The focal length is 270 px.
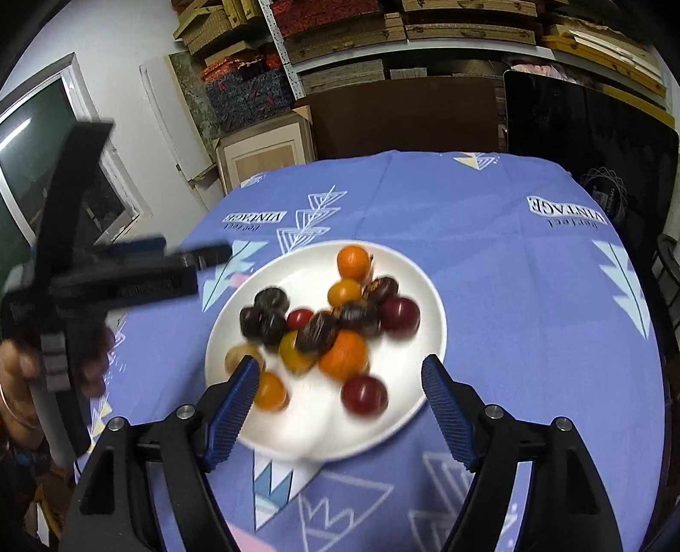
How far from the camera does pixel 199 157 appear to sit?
1294mm

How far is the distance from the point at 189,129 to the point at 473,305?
1.617m

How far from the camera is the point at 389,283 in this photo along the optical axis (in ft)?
0.870

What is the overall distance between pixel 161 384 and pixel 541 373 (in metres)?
0.459

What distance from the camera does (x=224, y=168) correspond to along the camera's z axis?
1364mm

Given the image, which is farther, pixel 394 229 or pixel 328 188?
pixel 328 188

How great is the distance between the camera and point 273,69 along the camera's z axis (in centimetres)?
101.5

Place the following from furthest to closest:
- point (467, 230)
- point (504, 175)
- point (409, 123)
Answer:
point (409, 123) > point (504, 175) > point (467, 230)

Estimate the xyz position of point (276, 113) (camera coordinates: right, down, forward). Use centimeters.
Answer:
(-34.0, -87.2, 119.9)

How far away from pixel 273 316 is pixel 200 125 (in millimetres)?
1547

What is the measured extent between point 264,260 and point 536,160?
0.614 meters

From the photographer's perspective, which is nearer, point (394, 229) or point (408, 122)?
point (394, 229)

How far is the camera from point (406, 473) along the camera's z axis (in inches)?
6.56

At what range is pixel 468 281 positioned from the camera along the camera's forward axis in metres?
0.281

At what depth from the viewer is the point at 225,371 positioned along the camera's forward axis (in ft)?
0.854

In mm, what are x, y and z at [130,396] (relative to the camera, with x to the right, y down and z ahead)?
(-327, 180, 283)

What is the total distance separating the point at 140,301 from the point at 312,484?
199 millimetres

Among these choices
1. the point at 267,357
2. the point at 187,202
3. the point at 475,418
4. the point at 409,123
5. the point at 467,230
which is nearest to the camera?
the point at 475,418

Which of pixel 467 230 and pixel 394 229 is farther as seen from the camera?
pixel 394 229

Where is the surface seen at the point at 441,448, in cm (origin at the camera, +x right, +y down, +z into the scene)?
(8.4, 14.1, 17.3)

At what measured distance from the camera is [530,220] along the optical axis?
312 millimetres

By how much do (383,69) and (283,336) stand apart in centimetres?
115.1

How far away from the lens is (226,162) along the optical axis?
4.379ft
